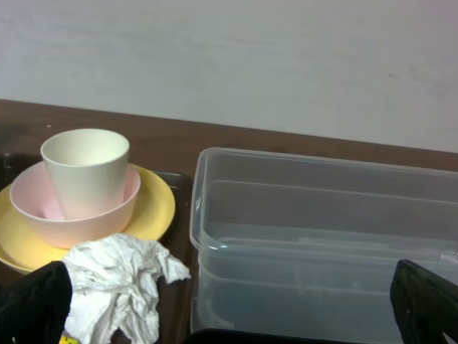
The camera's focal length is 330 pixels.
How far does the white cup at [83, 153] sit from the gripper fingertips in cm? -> I'd put it at 27.2 centimetres.
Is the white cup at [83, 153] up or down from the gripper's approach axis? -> Shift down.
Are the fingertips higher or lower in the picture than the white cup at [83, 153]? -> In the picture, the fingertips appear lower than the white cup at [83, 153].
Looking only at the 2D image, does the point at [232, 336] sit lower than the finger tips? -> Yes.
